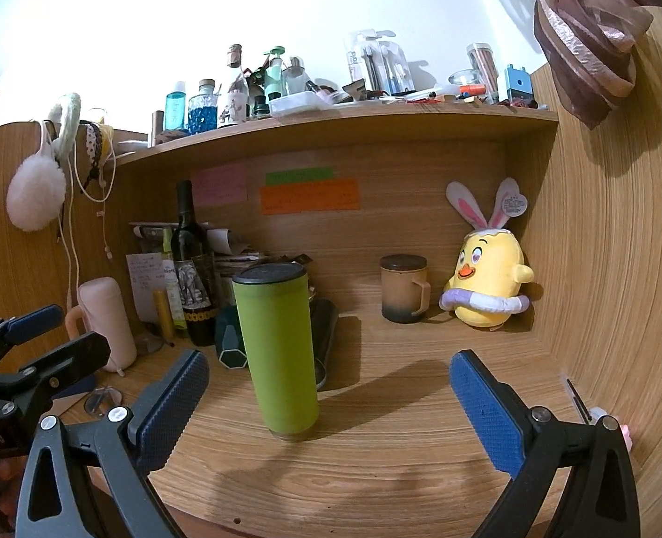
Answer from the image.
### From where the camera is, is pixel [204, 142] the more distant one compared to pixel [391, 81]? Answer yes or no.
No

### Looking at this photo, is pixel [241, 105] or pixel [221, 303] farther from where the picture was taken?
Pixel [221, 303]

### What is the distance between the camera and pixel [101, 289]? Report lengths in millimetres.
356 mm

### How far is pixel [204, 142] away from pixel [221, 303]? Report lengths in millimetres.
298 mm

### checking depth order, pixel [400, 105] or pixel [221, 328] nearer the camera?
Pixel [400, 105]

